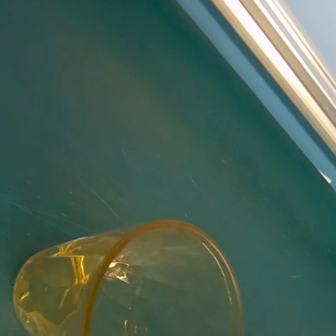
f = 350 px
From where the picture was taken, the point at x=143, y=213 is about 309 millimetres away.
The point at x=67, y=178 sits 267 millimetres from the camera.
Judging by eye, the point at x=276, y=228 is 426 millimetres from the camera.
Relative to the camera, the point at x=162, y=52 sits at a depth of 355 millimetres.
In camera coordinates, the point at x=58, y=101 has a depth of 273 millimetres.
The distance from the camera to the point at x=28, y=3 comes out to 270 millimetres.
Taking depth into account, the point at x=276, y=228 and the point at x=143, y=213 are 187 millimetres apart.
